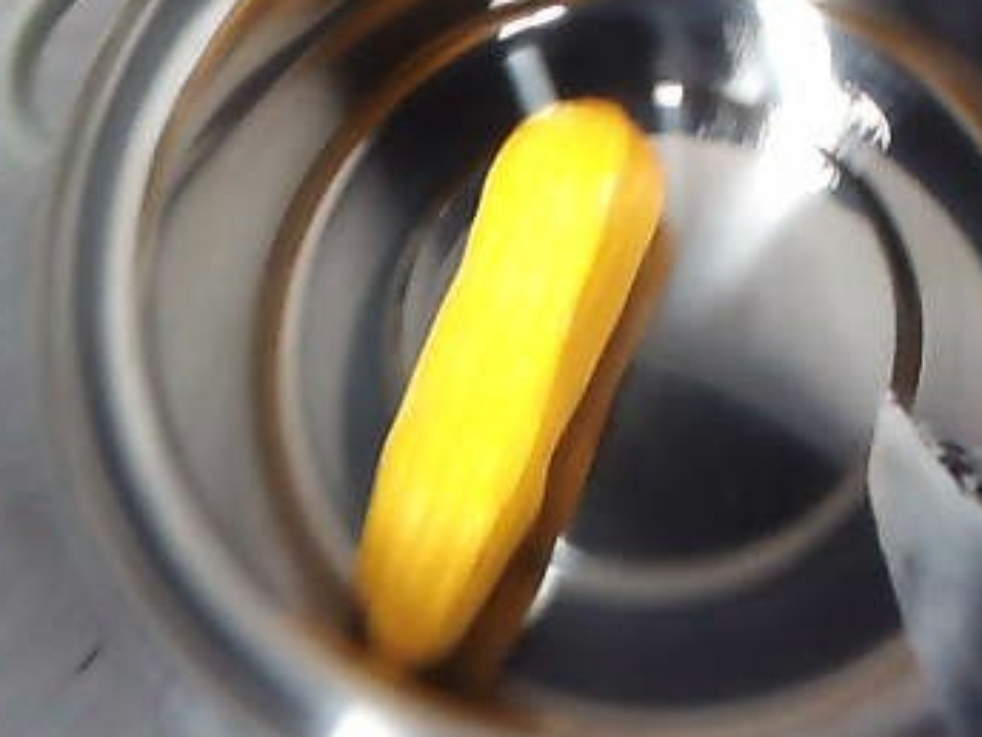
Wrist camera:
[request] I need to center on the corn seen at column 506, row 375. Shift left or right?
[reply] From what I can see, right.
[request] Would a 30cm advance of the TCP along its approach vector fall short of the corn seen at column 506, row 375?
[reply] nope
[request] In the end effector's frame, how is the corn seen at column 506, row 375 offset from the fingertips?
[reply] It's 1.6cm to the right, 6.7cm down and 14.2cm forward in the gripper's frame.
